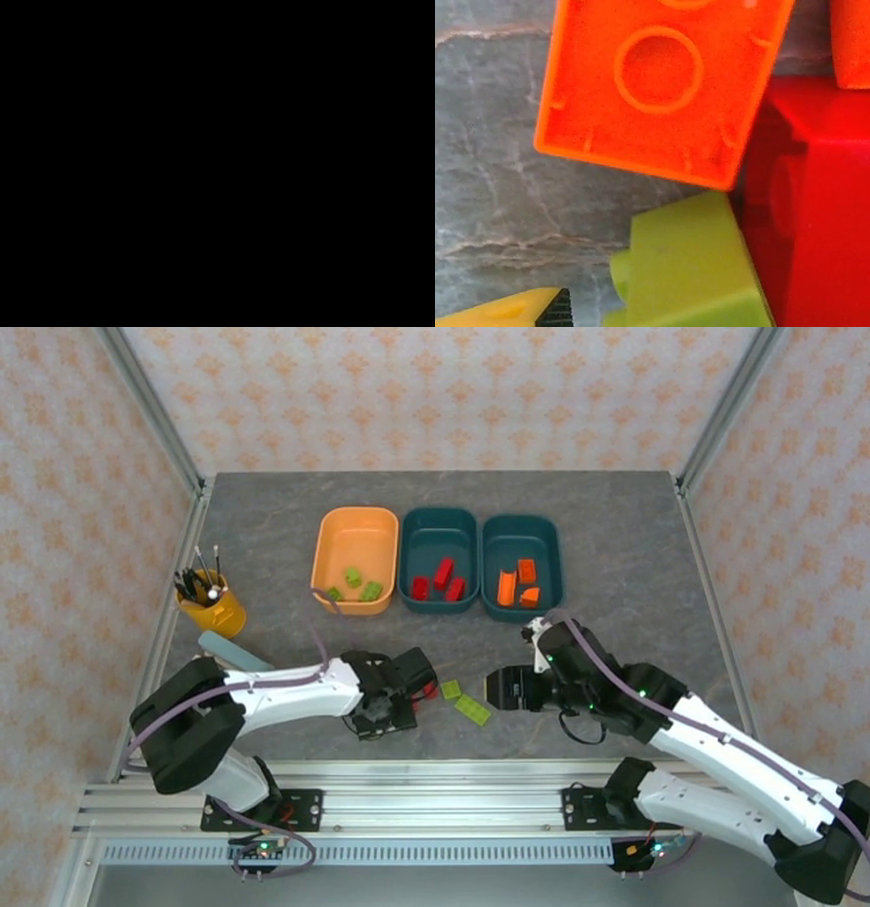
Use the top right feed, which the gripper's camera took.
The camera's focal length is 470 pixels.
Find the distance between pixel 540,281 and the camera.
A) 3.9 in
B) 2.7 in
A
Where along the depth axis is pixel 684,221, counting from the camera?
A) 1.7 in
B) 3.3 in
B
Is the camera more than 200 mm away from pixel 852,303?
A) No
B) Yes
A
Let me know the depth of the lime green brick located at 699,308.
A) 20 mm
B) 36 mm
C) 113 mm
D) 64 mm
D
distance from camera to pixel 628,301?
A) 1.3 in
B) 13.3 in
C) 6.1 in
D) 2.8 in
D
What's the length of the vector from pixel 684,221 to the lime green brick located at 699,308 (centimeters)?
2.1 cm
